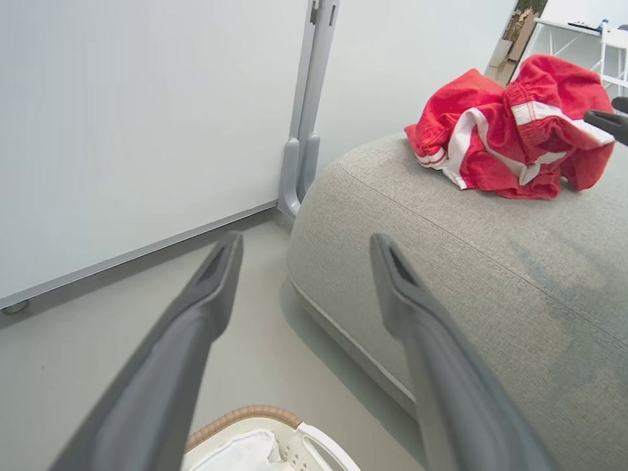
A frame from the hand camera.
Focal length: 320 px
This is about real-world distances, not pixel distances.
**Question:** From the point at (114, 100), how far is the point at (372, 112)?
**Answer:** 26.2 in.

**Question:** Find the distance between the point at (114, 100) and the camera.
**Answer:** 16.3 in.

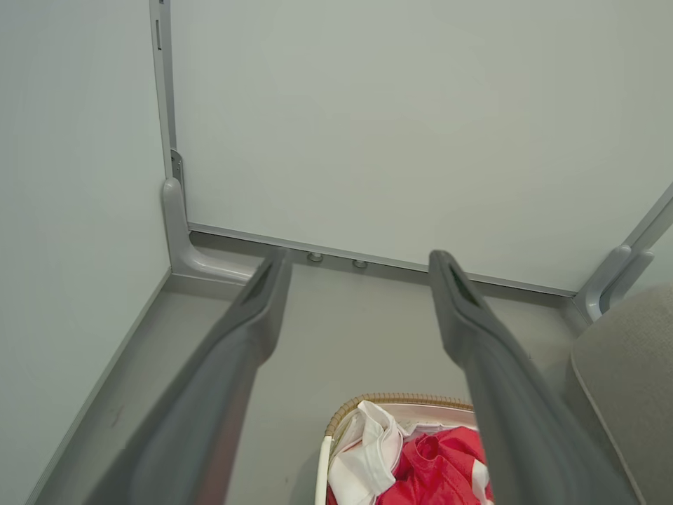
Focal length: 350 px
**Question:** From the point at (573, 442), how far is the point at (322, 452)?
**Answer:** 14.2 in.

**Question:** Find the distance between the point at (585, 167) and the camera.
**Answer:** 24.2 in.

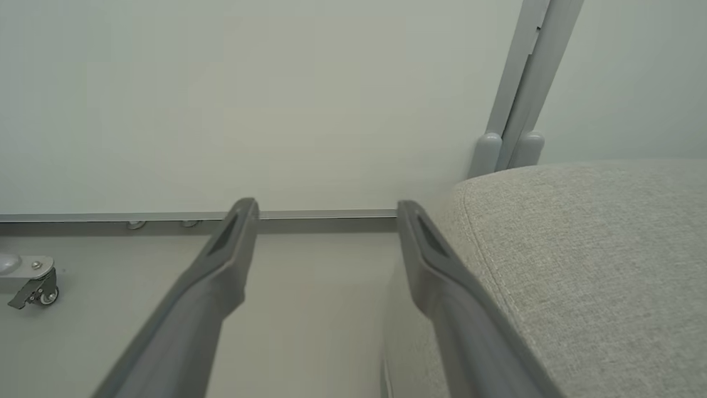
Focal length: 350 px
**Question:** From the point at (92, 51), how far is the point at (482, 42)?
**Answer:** 21.4 in.

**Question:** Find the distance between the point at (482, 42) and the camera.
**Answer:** 19.3 in.

